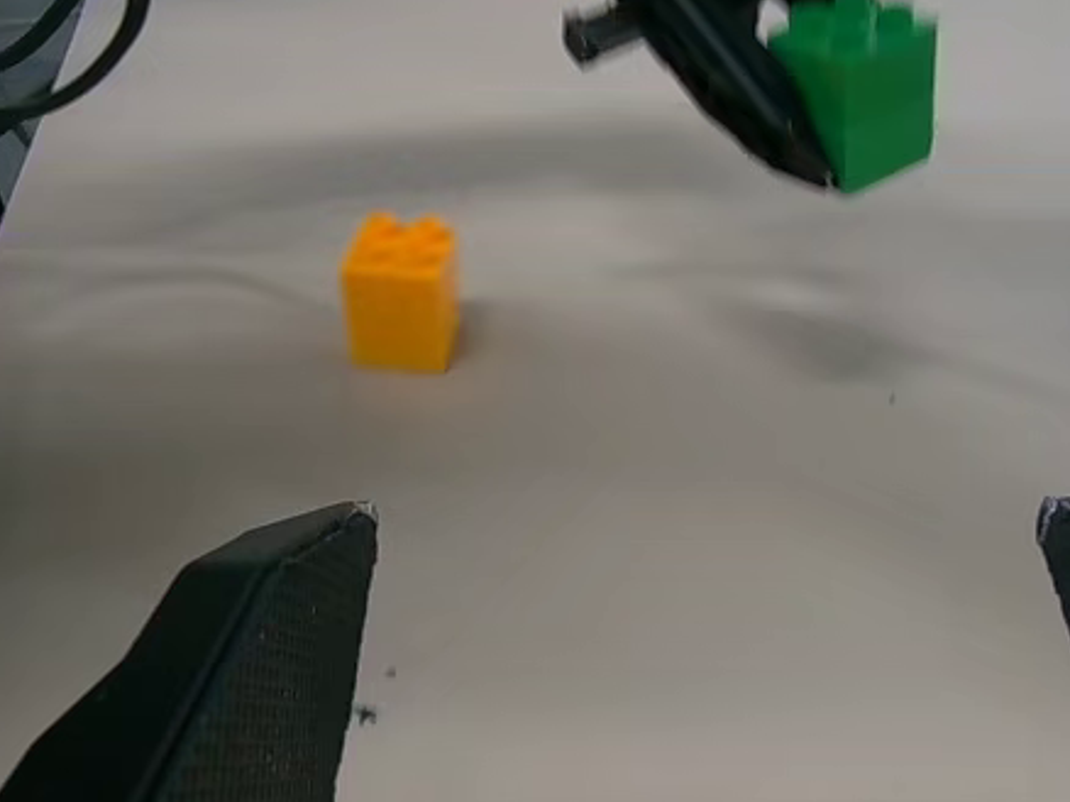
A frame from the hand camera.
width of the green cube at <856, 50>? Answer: 0.040m
